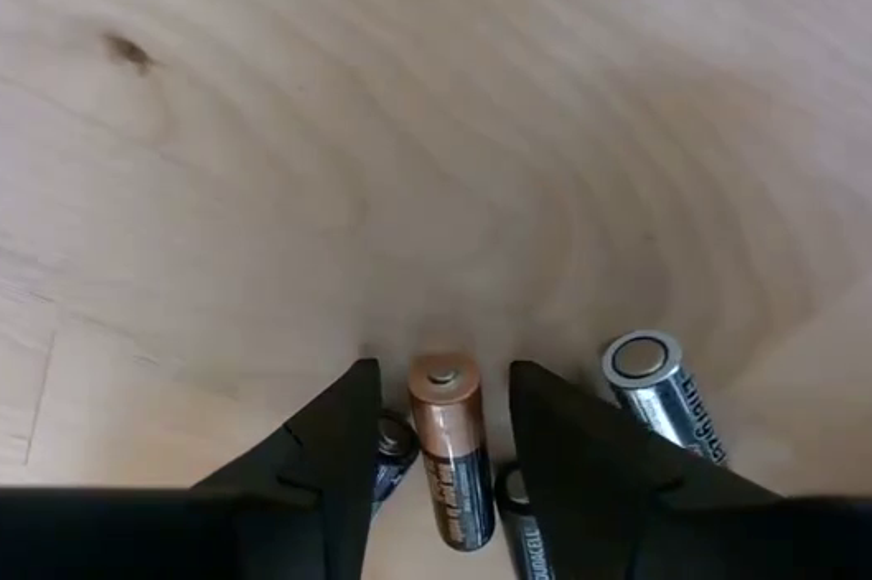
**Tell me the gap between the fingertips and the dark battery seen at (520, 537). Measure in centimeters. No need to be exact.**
4

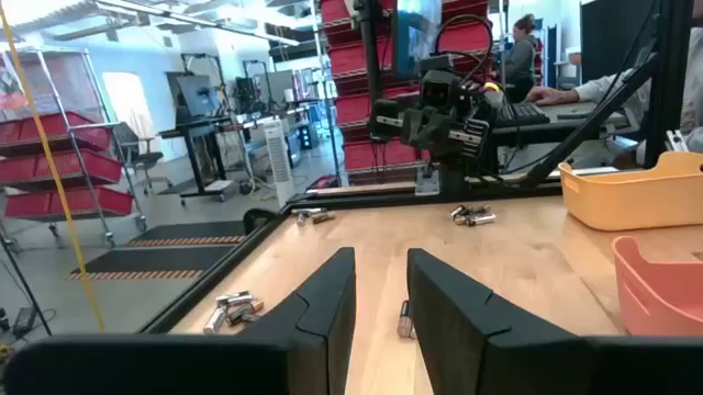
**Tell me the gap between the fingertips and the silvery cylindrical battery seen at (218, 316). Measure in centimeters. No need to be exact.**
39

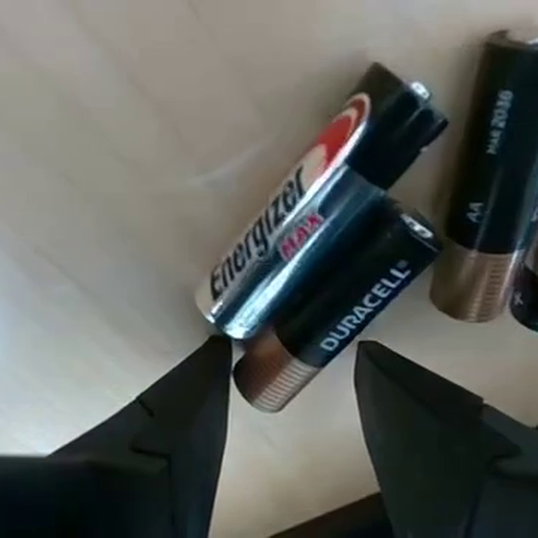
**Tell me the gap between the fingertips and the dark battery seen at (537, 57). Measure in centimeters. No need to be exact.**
7

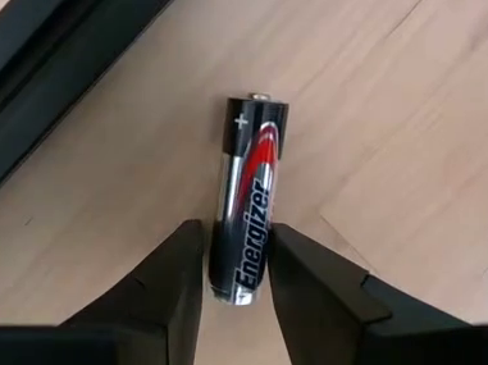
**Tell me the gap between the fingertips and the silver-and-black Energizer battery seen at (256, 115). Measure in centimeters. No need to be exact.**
4

